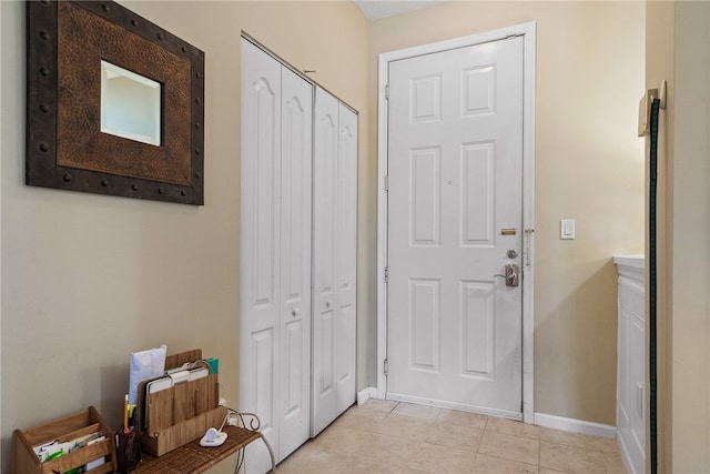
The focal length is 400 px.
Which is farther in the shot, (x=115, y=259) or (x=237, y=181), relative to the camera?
(x=237, y=181)

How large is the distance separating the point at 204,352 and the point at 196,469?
512mm

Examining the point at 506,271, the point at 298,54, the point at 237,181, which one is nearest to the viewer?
the point at 237,181

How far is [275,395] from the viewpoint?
1.88 m

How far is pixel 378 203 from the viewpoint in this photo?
111 inches

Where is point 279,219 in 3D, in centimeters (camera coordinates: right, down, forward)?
(-36, -8, 190)

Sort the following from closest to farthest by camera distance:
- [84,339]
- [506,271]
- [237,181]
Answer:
1. [84,339]
2. [237,181]
3. [506,271]

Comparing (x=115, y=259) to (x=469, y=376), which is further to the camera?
(x=469, y=376)

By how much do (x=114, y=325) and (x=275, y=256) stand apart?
0.81m

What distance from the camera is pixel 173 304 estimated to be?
135 centimetres

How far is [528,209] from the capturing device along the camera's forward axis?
2420mm

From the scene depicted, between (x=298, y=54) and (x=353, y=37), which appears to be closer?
(x=298, y=54)

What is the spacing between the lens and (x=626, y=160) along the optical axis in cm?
223

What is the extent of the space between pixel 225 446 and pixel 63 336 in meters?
0.52

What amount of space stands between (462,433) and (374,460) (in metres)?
0.59

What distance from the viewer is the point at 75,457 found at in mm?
893

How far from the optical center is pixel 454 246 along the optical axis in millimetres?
2609

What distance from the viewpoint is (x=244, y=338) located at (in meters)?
1.69

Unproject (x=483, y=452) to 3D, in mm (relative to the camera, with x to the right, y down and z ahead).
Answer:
(671, 1127, 2080)

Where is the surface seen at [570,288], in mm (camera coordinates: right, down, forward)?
(1270, 300, 2338)

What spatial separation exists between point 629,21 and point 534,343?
1.91m

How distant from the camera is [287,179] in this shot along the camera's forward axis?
1955 millimetres

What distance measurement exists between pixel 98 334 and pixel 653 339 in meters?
1.55
